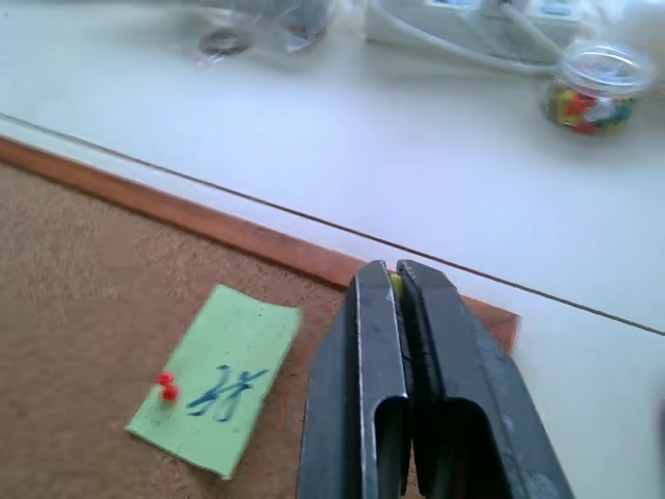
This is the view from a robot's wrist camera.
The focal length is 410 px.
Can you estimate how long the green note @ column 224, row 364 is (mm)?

About 72 millimetres, I think.

